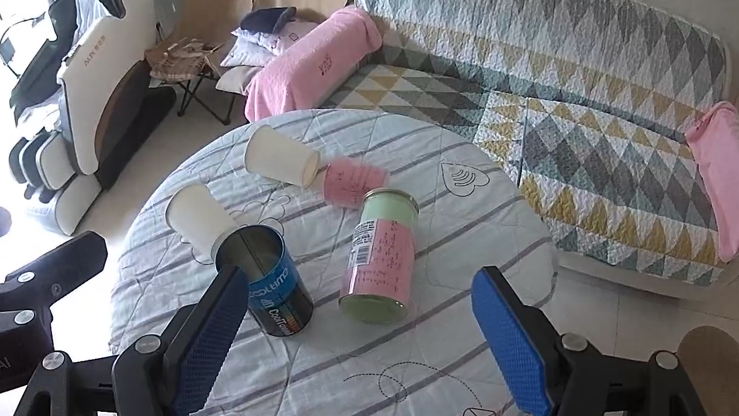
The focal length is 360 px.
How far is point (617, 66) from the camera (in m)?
1.017
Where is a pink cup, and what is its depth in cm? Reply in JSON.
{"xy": [353, 182], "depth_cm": 42.3}
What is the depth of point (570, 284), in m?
1.046
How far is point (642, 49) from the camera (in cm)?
94.0
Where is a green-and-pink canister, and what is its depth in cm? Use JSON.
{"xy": [383, 262], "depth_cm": 33.2}
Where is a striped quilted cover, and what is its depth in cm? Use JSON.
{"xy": [365, 392], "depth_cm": 29.9}
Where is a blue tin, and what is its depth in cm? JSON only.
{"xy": [270, 281], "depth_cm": 28.4}
